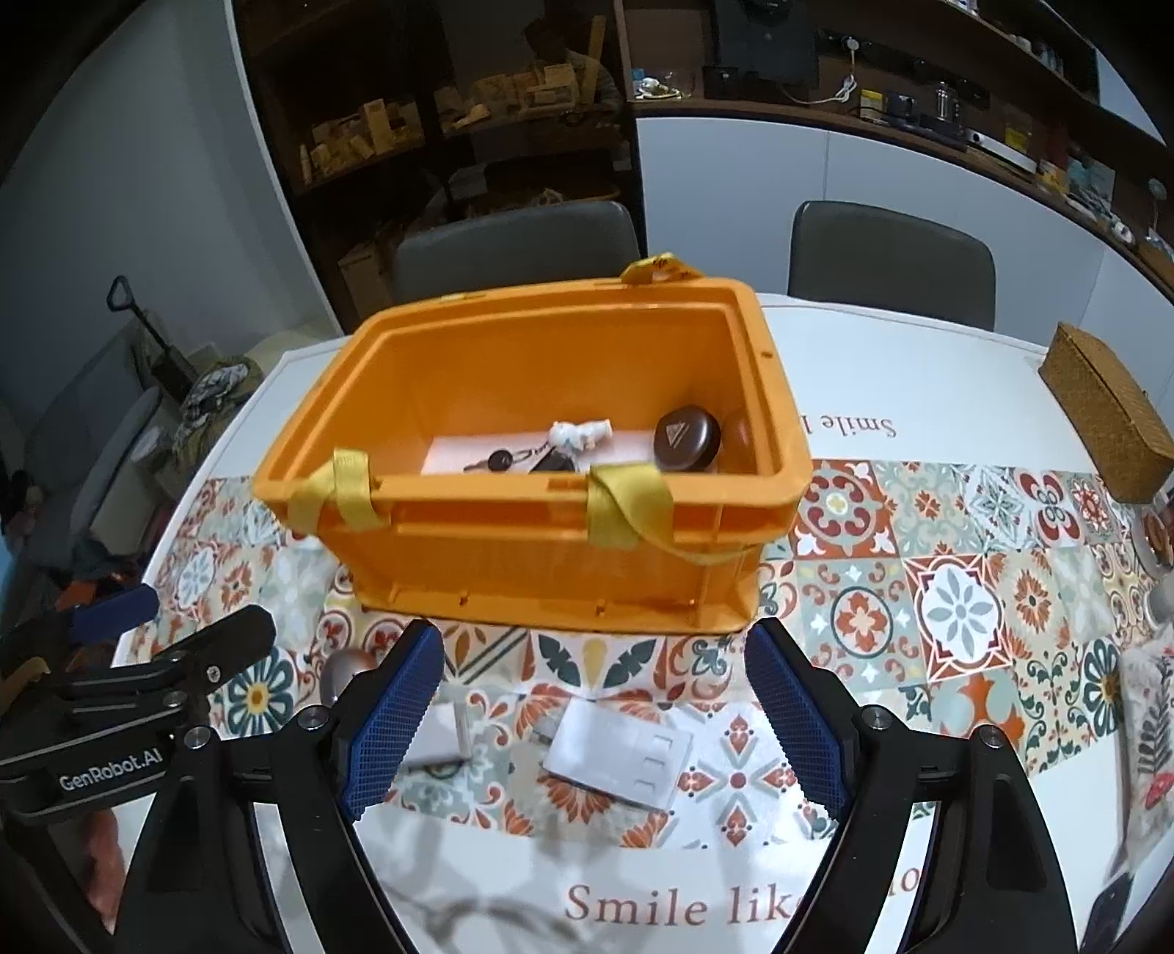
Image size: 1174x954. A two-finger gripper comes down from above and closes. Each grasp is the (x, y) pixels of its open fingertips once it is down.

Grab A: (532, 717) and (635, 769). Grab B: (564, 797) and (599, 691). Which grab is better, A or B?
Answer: B

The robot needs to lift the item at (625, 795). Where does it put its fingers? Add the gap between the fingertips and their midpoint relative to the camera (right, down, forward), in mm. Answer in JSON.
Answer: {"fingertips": [[599, 809], [641, 703]], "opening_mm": 71, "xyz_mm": [16, 148, 238]}

